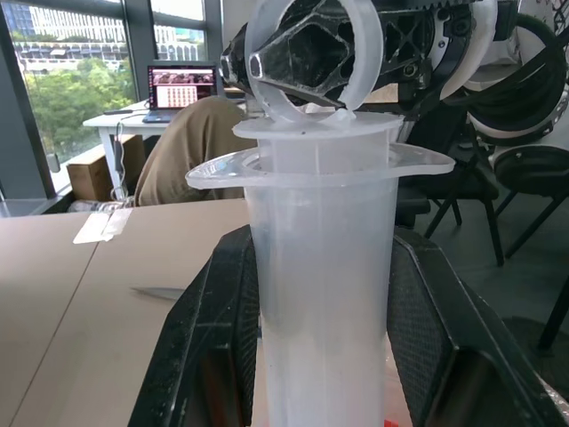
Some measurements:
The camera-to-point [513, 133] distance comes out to 27 centimeters.
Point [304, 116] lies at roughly 8 centimeters from the camera.
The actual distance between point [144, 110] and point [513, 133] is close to 129 centimeters.
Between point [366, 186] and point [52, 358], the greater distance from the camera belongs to point [52, 358].
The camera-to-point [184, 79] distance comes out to 132 centimeters.
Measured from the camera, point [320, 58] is 7 centimeters away.
